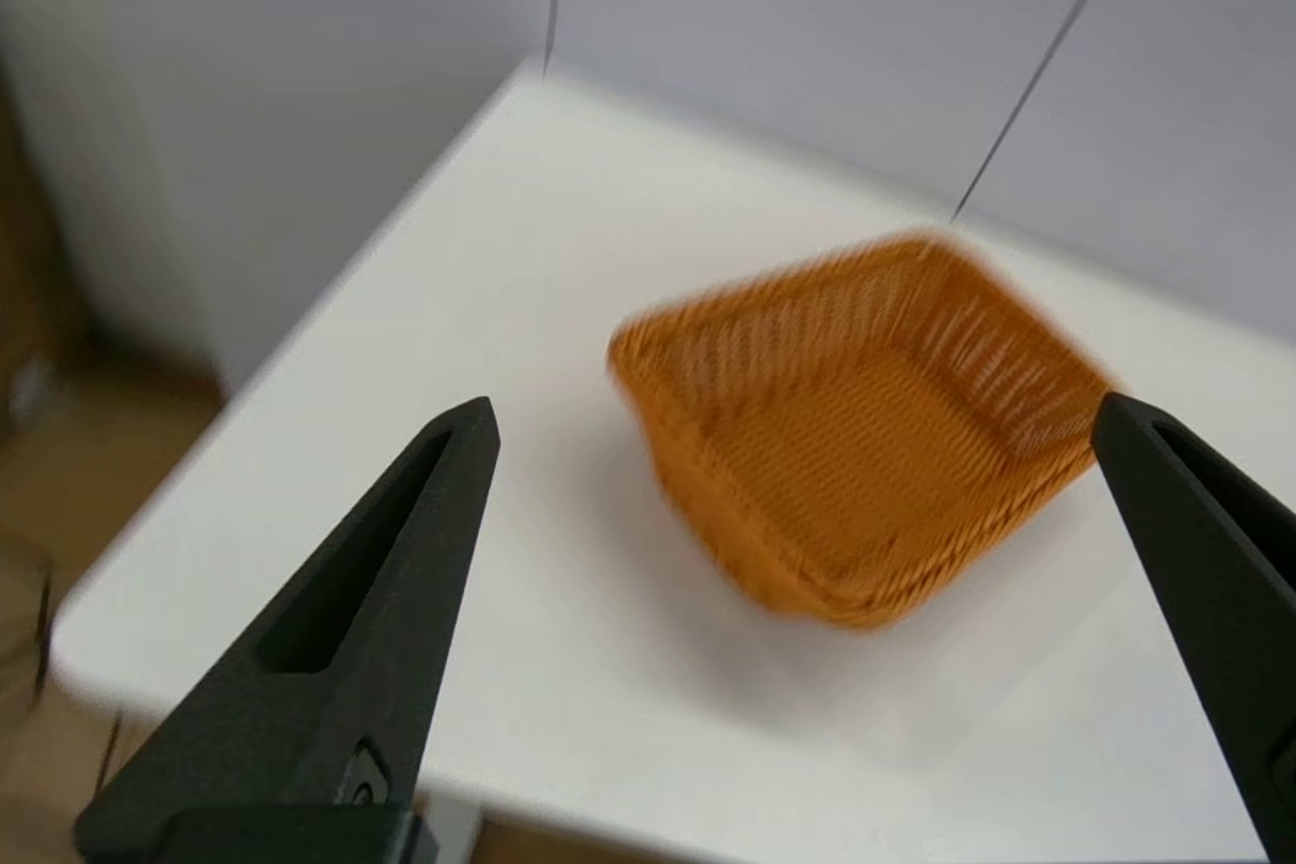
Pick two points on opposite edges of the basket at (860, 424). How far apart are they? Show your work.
Physical span ≈ 19.5 cm
Opposite edges: (759, 279), (979, 556)
Span in the image = √((979 − 759)² + (556 − 279)²) = 354 px
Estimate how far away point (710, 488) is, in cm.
36.8
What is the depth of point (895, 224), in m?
0.683
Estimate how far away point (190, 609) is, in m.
0.337
